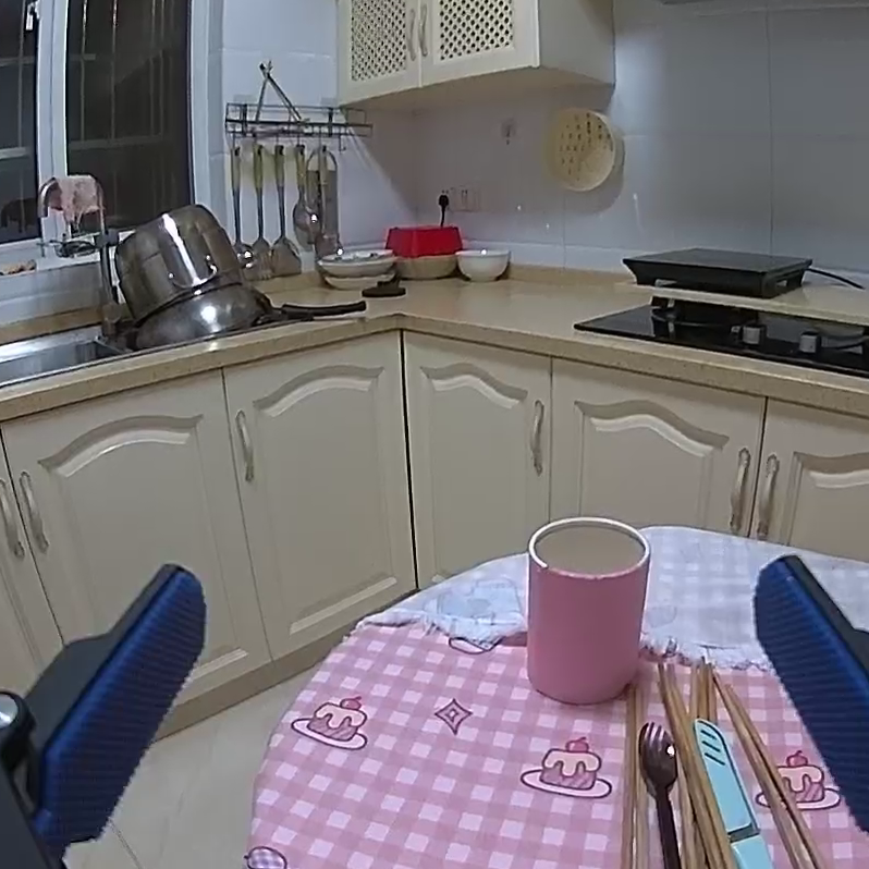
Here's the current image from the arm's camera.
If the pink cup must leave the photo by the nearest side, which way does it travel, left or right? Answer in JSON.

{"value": "right"}

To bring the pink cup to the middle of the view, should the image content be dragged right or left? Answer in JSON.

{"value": "left"}

